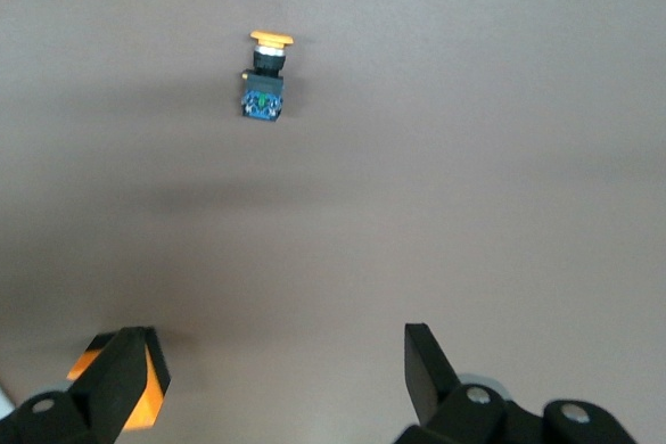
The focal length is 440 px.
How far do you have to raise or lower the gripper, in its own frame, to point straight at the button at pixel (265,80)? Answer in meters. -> up: 0.115m
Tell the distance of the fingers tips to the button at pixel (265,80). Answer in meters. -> ~0.279m
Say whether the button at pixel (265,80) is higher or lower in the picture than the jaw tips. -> higher
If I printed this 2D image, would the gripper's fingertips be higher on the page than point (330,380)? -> yes
